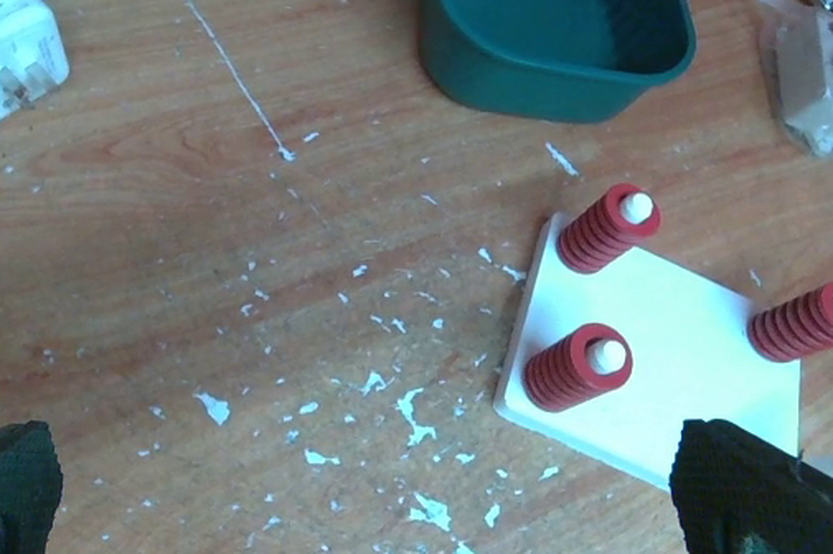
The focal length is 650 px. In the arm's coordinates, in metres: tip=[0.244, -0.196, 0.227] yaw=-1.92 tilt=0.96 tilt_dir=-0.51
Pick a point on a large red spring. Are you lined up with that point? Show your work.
Large red spring: at (827, 317)
Going straight down, the gripper lands at: (256, 530)
Error right in the image ≈ 0.265 m
Error up in the image ≈ 0.093 m
Image right, in the arm's axes = (cos(yaw), sin(yaw)) = (cos(-1.92), sin(-1.92)) = (-0.342, -0.940)
Image up, in the arm's axes = (-sin(yaw), cos(yaw)) = (0.940, -0.342)
Move = error right · image right + error up · image up = 0.265 · (-0.342, -0.940) + 0.093 · (0.940, -0.342) = (-0.003, -0.281) m
Goal = tip + move = (0.244, -0.196) + (-0.003, -0.281) = (0.241, -0.477) m
Distance to move = √((-0.003)² + (-0.281)²) = 0.281 m
Lined up (within 0.02 m)? 0.281 ≥ 0.02, so no
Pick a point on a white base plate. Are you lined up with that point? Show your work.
White base plate: at (683, 323)
Going straight down, the gripper lands at: (256, 530)
Error right in the image ≈ 0.224 m
Error up in the image ≈ 0.105 m
Image right, in the arm's axes = (cos(yaw), sin(yaw)) = (cos(-1.92), sin(-1.92)) = (-0.342, -0.940)
Image up, in the arm's axes = (-sin(yaw), cos(yaw)) = (0.940, -0.342)
Move = error right · image right + error up · image up = 0.224 · (-0.342, -0.940) + 0.105 · (0.940, -0.342) = (0.022, -0.246) m
Goal = tip + move = (0.244, -0.196) + (0.022, -0.246) = (0.266, -0.442) m
Distance to move = √(0.022² + (-0.246)²) = 0.247 m
Lined up (within 0.02 m)? 0.247 ≥ 0.02, so no
